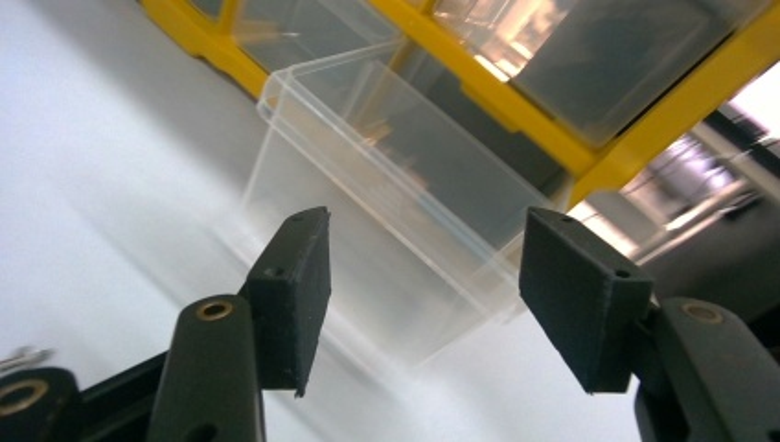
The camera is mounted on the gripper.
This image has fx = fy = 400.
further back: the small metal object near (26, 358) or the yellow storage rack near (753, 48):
the yellow storage rack
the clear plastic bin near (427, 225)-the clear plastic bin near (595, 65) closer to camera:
the clear plastic bin near (427, 225)
